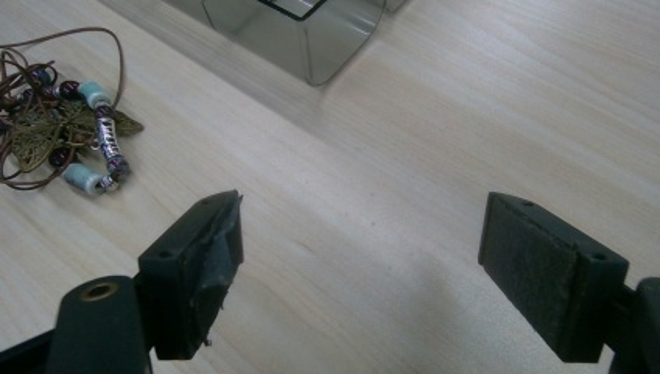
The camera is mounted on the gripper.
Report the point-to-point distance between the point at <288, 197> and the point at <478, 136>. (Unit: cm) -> ~8.7 centimeters
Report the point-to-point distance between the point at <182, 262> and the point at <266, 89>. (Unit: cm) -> ~11.6 centimeters
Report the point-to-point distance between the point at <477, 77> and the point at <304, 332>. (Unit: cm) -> ~13.8 centimeters
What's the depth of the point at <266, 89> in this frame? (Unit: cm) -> ~16.2 centimeters
